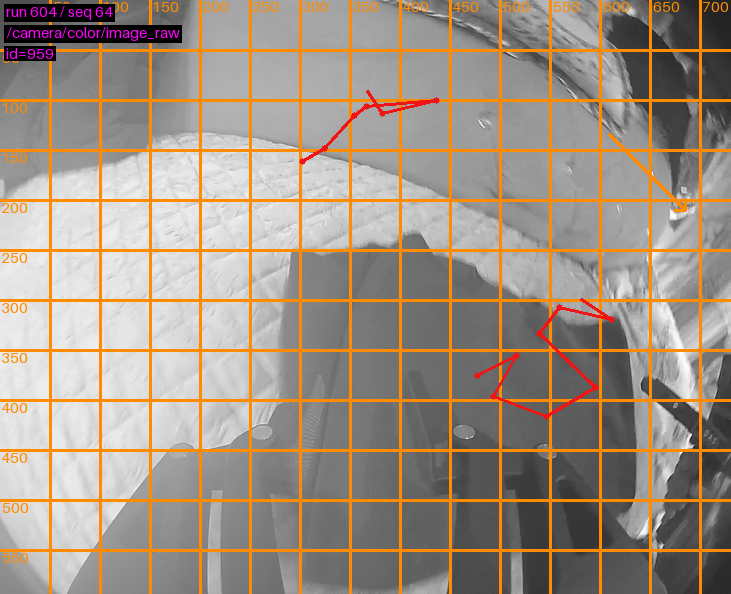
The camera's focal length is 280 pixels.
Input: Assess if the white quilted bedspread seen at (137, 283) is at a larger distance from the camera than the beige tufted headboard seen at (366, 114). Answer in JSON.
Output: {"result": false}
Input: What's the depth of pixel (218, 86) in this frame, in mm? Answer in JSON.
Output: {"result_mm": 255}
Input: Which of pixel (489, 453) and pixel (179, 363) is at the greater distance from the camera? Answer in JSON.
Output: {"result": "pixel (179, 363)"}
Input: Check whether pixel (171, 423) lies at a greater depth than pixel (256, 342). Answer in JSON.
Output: {"result": false}
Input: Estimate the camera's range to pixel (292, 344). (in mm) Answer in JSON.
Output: {"result_mm": 162}
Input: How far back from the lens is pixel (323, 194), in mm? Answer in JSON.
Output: {"result_mm": 277}
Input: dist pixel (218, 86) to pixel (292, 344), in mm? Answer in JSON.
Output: {"result_mm": 374}
